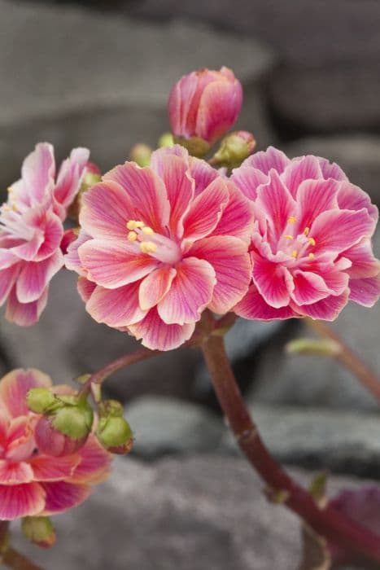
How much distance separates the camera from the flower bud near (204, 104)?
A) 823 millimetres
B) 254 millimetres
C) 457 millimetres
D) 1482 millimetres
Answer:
B) 254 millimetres
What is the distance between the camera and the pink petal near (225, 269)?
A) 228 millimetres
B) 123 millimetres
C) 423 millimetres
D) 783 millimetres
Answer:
A) 228 millimetres
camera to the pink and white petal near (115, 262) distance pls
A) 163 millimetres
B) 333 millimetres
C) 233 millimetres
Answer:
C) 233 millimetres
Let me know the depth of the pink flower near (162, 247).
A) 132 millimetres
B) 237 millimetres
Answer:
B) 237 millimetres
